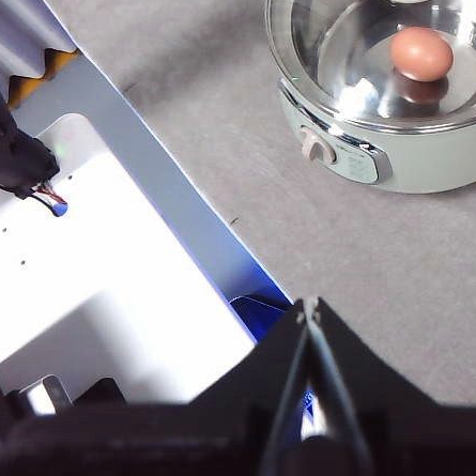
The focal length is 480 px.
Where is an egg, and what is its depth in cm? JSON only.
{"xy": [421, 54], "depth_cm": 42.0}
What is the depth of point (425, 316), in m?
0.424
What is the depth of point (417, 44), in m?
0.419
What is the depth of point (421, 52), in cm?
41.9
